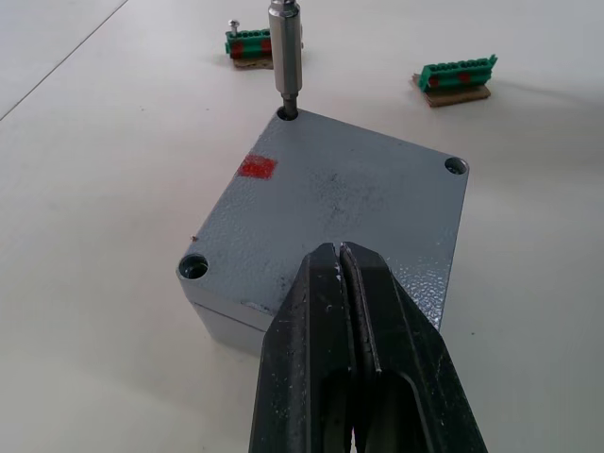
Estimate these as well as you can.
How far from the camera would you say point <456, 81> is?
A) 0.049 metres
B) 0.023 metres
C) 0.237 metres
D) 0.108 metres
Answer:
C
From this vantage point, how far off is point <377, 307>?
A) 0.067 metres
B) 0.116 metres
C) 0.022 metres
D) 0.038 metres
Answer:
A
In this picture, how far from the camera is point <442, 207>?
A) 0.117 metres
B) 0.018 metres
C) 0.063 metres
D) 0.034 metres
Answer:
A
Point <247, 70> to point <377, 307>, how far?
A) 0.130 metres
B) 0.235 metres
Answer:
B
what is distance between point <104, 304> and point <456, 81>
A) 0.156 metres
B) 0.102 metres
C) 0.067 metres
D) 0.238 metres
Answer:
D
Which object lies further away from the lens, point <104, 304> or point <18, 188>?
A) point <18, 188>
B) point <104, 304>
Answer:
A
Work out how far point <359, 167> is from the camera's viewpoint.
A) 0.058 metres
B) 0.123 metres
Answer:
B
